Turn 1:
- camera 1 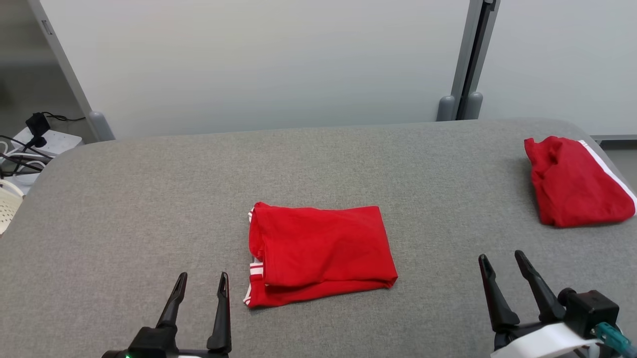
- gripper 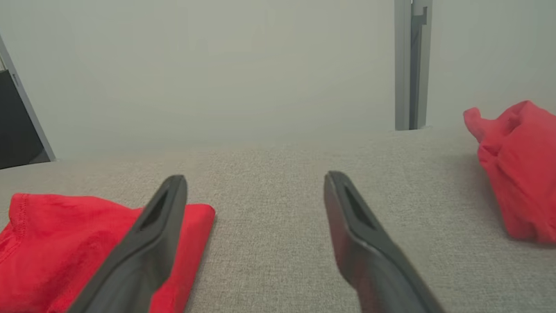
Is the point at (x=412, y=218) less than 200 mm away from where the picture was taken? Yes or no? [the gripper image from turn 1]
No
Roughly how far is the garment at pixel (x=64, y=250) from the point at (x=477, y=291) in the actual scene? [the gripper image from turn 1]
A straight line from the garment at pixel (x=64, y=250) to the point at (x=477, y=291) would be 316 mm long.
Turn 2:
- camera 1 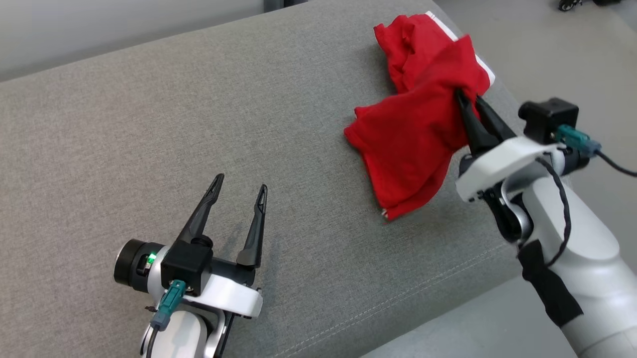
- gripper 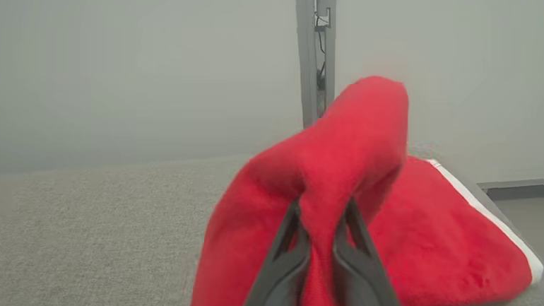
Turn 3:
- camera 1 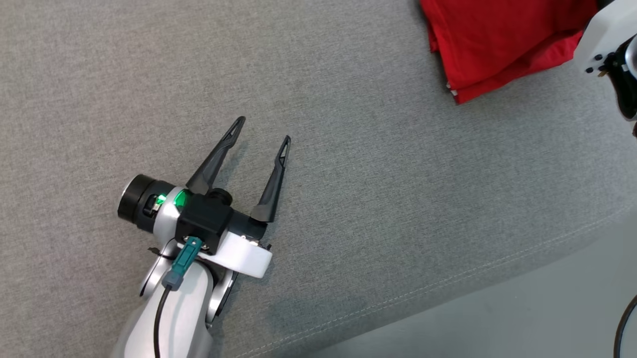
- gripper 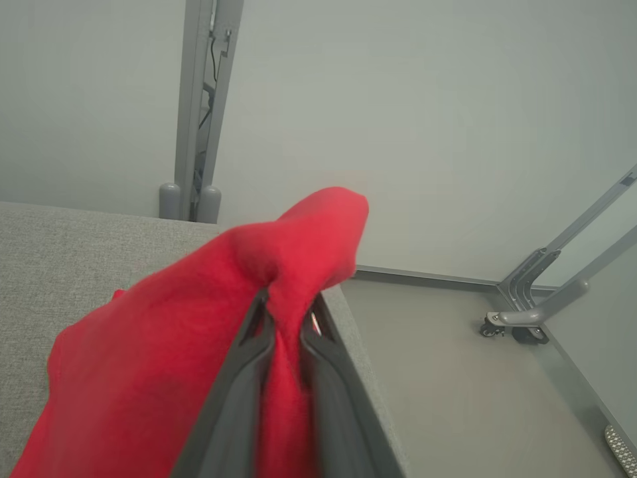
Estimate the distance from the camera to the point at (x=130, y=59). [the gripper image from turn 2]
From where the picture was taken, the point at (x=130, y=59) is about 694 mm away.
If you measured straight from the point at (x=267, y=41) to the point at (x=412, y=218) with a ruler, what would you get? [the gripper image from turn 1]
The actual distance between the point at (x=267, y=41) and the point at (x=412, y=218) is close to 553 mm.
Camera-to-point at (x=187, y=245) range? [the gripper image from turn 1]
From the lens, the point at (x=187, y=245) is about 294 mm away.
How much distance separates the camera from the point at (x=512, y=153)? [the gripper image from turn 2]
From the look of it, the point at (x=512, y=153) is 792 mm from the camera.
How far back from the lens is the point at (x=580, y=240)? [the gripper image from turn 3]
The point at (x=580, y=240) lies at roughly 953 mm from the camera.
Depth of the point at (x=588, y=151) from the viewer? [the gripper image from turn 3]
The depth of the point at (x=588, y=151) is 775 mm.
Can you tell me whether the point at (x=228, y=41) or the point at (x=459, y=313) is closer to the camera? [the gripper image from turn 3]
Looking at the point at (x=228, y=41) and the point at (x=459, y=313), what sits nearer the lens is the point at (x=228, y=41).
